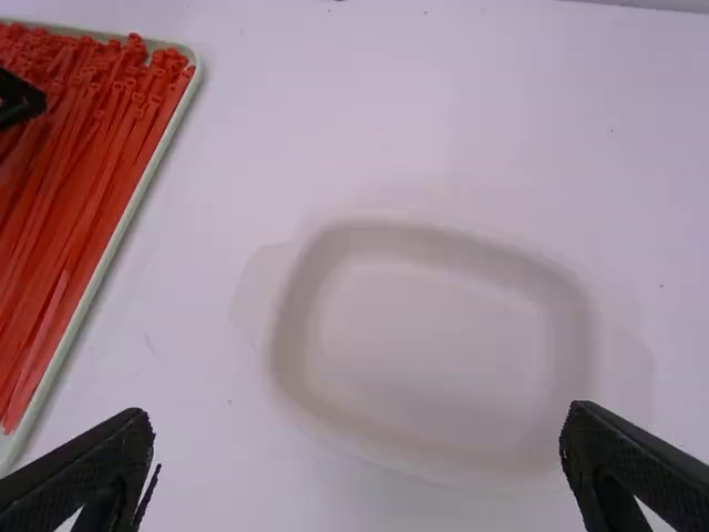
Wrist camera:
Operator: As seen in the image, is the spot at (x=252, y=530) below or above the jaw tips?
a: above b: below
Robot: b: below
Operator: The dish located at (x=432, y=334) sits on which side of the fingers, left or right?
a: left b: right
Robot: b: right
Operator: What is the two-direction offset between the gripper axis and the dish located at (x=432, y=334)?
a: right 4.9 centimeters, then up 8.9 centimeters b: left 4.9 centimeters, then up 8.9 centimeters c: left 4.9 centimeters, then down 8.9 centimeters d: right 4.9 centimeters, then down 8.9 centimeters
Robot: d: right 4.9 centimeters, then down 8.9 centimeters
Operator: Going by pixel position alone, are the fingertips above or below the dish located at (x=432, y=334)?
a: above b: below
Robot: b: below
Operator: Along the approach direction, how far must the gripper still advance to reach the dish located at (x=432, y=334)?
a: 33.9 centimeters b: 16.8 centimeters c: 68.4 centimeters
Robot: b: 16.8 centimeters
